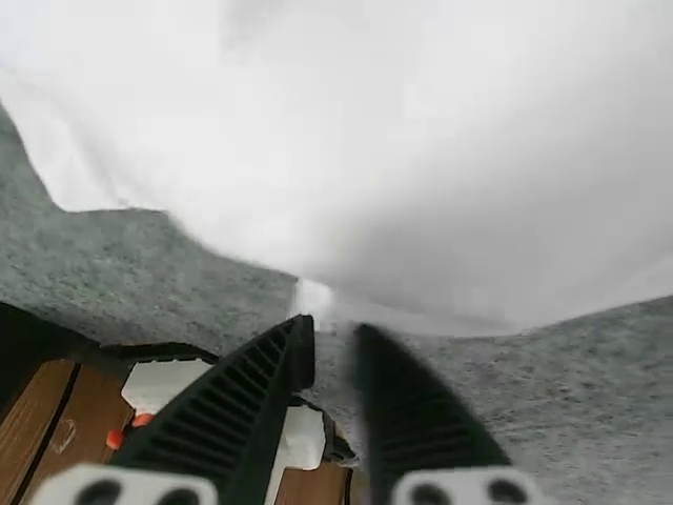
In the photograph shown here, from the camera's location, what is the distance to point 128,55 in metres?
0.096

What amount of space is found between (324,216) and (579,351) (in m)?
0.087

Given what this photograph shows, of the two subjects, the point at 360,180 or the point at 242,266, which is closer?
the point at 360,180

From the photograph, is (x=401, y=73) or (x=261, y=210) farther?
(x=261, y=210)

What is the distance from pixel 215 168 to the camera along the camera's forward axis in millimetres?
116

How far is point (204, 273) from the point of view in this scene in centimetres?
15.7

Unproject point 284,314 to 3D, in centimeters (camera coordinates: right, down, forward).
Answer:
(-2.2, 2.1, 16.5)

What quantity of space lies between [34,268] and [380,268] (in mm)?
142

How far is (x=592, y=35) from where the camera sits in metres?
0.073

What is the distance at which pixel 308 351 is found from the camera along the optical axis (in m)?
0.124

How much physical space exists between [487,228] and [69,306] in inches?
7.25

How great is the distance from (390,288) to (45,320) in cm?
18.2

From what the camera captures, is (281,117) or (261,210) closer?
(281,117)

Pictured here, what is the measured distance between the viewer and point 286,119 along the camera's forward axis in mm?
100

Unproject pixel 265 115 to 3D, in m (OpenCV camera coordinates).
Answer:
(-0.017, -0.029, 0.100)

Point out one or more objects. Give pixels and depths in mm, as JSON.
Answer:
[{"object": "white shirt", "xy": [421, 158], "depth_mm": 99}]

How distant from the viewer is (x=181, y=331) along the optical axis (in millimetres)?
198

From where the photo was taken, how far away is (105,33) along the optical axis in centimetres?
9.3
